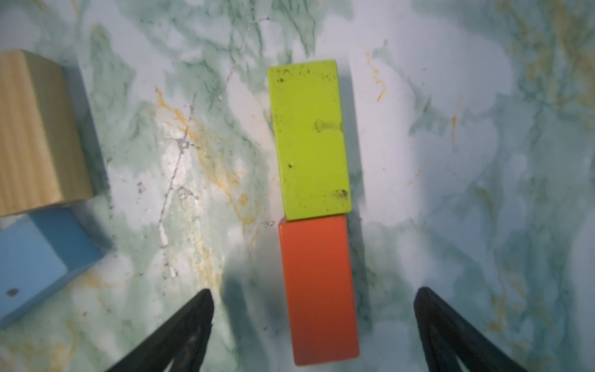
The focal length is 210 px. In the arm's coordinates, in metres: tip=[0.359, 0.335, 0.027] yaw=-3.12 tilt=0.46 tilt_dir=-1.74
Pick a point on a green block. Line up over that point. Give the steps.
Green block: pixel (310, 138)
Where the gripper would land: (310, 300)
Gap right in the image ≈ -0.001 m
Gap up in the image ≈ 0.068 m
Image right, in the arm's axes = (cos(yaw), sin(yaw)) = (cos(-3.12), sin(-3.12)) = (-1.000, -0.022)
Image up, in the arm's axes = (-sin(yaw), cos(yaw)) = (0.022, -1.000)
Move = gap right × image right + gap up × image up = -0.001 × (-1.000, -0.022) + 0.068 × (0.022, -1.000) = (0.002, -0.068) m
Goal = tip + move = (0.359, 0.335) + (0.002, -0.068) = (0.361, 0.267) m
Distance to move = √(0.002² + (-0.068)²) = 0.068 m
Lined up to begin with (within 0.02 m)? 0.068 ≥ 0.02, so no
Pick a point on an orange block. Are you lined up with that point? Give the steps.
Orange block: pixel (318, 289)
Where the gripper would land: (310, 300)
Gap right in the image ≈ 0.003 m
Gap up in the image ≈ 0.008 m
Image right, in the arm's axes = (cos(yaw), sin(yaw)) = (cos(-3.12), sin(-3.12)) = (-1.000, -0.022)
Image up, in the arm's axes = (-sin(yaw), cos(yaw)) = (0.022, -1.000)
Move = gap right × image right + gap up × image up = 0.003 × (-1.000, -0.022) + 0.008 × (0.022, -1.000) = (-0.003, -0.008) m
Goal = tip + move = (0.359, 0.335) + (-0.003, -0.008) = (0.356, 0.327) m
Distance to move = √((-0.003)² + (-0.008)²) = 0.009 m
Lined up (within 0.02 m)? 0.009 < 0.02, so yes
